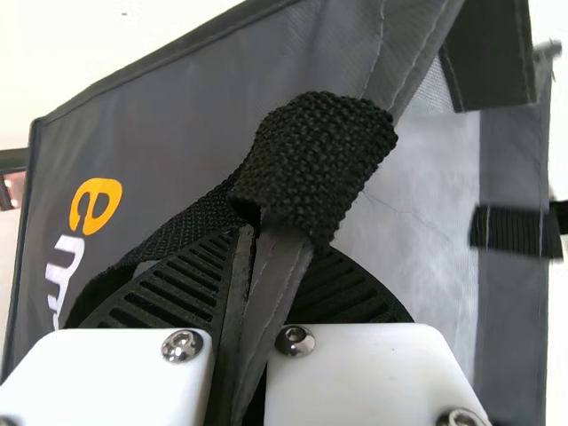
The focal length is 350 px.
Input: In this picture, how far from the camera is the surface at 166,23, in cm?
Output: It's about 54 centimetres away.
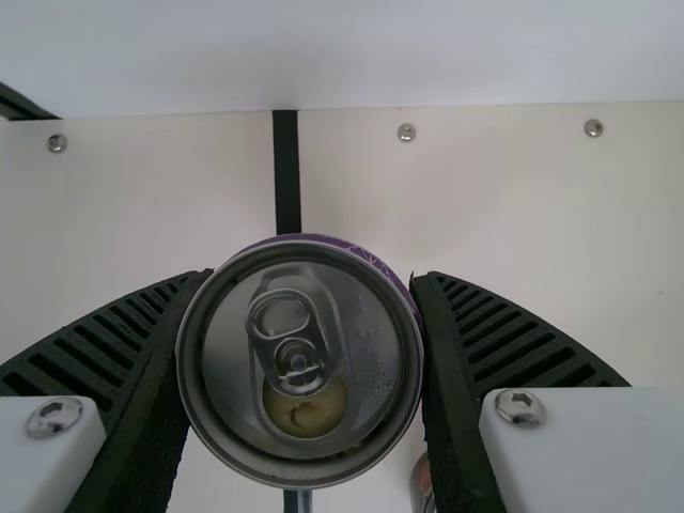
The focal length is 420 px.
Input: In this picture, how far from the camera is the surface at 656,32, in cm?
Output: It's about 22 centimetres away.
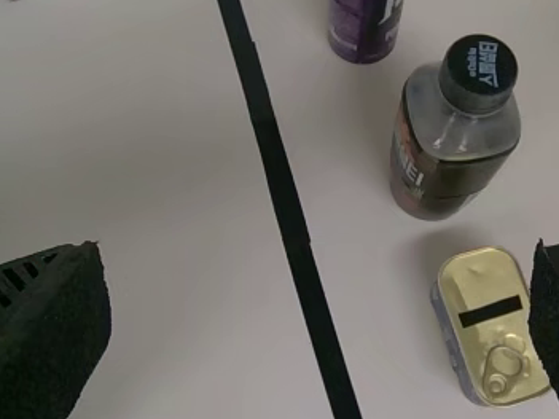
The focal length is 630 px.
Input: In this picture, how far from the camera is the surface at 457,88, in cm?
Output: It's about 32 centimetres away.
